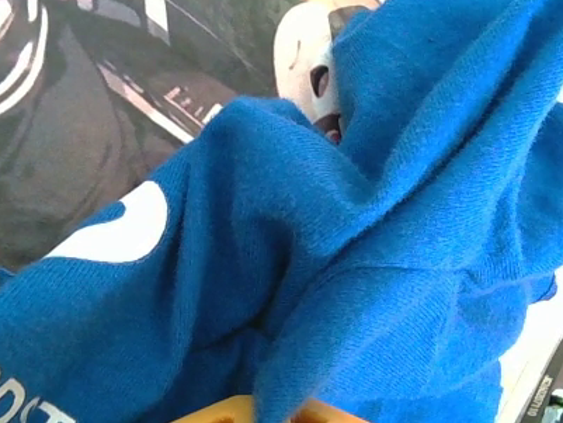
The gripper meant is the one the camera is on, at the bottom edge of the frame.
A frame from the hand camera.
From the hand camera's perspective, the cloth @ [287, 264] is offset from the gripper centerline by 0.026 m up.
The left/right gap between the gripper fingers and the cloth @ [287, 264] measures 0.004 m right.
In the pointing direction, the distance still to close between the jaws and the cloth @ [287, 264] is 0.009 m.
